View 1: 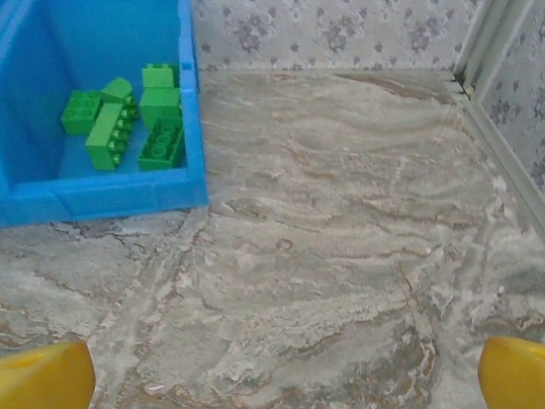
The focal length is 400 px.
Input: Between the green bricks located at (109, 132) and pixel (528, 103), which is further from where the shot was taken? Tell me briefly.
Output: It's pixel (528, 103).
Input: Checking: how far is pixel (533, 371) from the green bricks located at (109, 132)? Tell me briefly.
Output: Approximately 14.5 inches.
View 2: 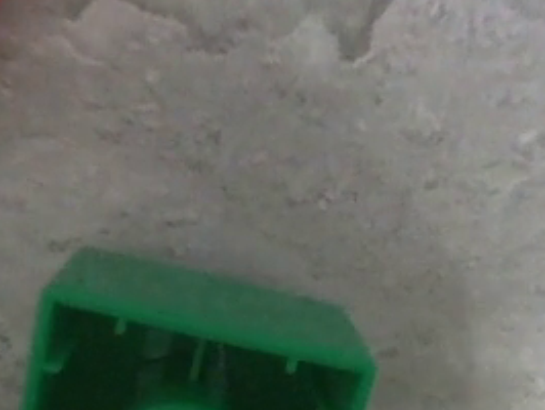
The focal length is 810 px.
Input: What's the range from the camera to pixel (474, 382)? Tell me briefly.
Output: 3.9 inches from the camera.
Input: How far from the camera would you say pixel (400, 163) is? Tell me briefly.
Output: Its depth is about 3.7 inches.
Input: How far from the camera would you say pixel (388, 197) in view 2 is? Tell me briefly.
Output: Looks like 3.8 inches.
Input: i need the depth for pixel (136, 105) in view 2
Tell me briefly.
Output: Around 3.6 inches.
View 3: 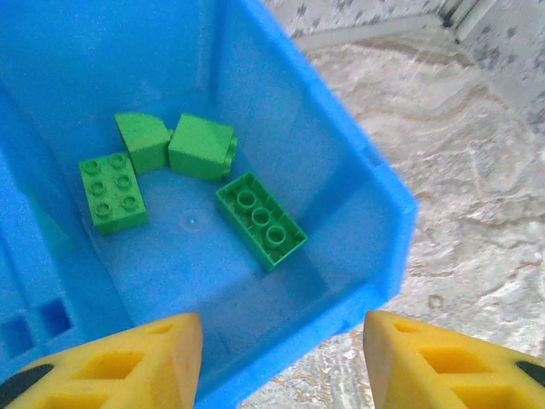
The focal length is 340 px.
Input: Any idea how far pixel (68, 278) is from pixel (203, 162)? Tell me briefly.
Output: 5.0 inches
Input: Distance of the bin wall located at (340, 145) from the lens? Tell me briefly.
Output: Around 6.6 inches.
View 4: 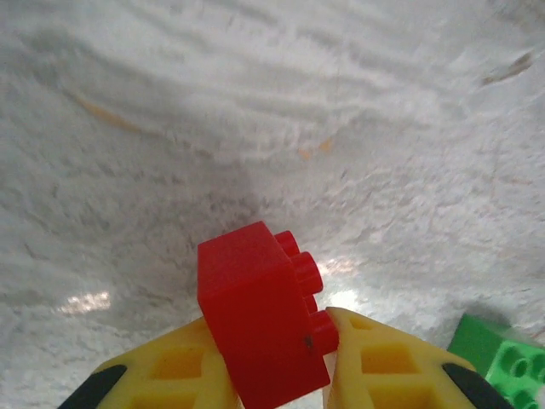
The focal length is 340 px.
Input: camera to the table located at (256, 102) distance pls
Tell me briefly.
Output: It's roughly 3.9 inches from the lens.
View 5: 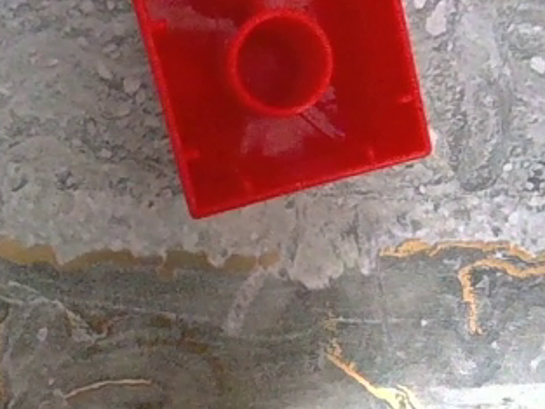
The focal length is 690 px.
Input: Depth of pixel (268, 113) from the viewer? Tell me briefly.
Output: It's about 3.4 inches away.
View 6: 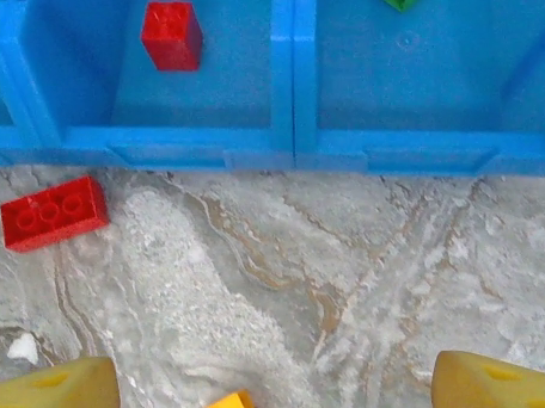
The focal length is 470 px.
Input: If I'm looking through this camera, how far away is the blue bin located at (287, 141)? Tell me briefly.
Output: 10.3 inches.
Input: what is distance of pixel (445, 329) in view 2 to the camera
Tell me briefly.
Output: Roughly 3.9 inches from the viewpoint.
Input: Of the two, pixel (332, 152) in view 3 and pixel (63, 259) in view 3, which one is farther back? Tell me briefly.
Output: Probably pixel (332, 152) in view 3.
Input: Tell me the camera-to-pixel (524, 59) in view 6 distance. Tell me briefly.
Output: About 11.3 inches from the camera.
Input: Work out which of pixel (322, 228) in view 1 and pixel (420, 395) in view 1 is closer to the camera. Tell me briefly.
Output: Pixel (420, 395) in view 1 is nearer.
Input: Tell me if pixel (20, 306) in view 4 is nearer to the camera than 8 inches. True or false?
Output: true
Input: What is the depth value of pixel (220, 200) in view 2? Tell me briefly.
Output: The camera is 3.7 inches from pixel (220, 200) in view 2.
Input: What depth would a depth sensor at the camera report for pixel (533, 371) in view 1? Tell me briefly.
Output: About 2.9 inches.
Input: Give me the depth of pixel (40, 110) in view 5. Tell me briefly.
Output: That's 4.0 inches.
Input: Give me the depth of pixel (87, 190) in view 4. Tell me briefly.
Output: Estimated at 3.6 inches.
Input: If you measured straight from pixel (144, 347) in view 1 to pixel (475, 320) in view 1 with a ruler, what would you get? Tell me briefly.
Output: The distance is about 9.7 inches.
